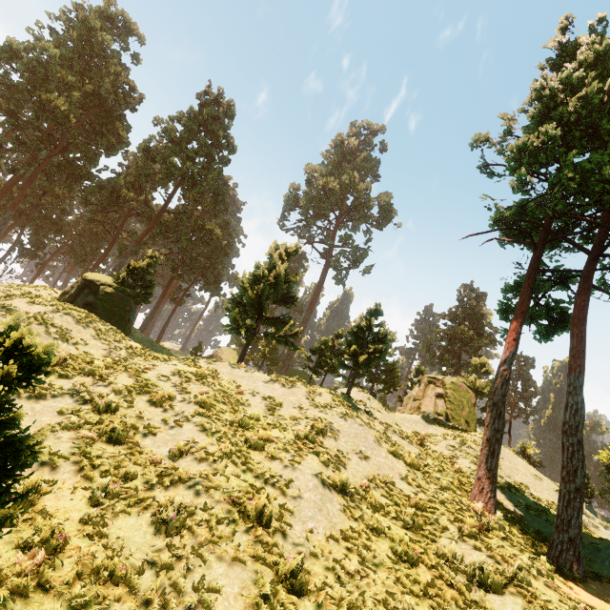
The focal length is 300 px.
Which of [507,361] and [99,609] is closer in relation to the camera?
[99,609]

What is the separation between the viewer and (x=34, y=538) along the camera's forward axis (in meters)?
4.71

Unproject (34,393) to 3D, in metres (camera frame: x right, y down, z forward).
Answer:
(-8.02, 2.62, 9.05)

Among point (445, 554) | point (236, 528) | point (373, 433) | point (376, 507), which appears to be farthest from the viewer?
point (373, 433)

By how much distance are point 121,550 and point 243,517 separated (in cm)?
226

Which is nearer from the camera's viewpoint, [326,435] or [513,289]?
[326,435]

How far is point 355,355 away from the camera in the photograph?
1761 centimetres

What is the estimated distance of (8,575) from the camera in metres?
4.16

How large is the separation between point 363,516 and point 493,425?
257 inches

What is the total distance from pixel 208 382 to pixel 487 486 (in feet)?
37.4

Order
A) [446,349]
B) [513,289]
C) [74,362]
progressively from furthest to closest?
[446,349], [513,289], [74,362]

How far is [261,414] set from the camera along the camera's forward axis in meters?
12.7

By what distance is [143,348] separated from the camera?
16141 mm

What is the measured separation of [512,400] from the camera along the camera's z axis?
60.2 meters

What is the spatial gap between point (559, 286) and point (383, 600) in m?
14.9

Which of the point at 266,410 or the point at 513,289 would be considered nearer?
the point at 266,410

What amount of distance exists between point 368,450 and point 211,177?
104 feet

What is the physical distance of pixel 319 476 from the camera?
866 centimetres

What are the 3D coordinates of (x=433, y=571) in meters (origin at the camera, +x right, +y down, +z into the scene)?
(2.95, 6.13, 7.02)

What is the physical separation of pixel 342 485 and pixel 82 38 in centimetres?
5604

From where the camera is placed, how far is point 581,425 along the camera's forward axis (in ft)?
33.2

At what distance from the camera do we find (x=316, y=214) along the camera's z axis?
59.1 metres

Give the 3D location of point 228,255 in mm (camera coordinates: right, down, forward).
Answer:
(-12649, -8092, 50281)
